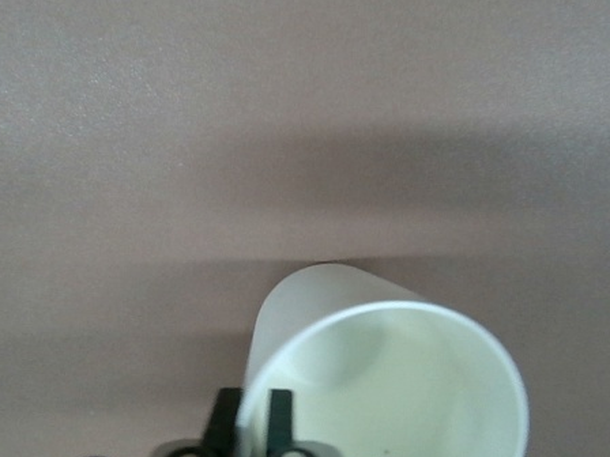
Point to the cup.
(392, 399)

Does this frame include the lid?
No

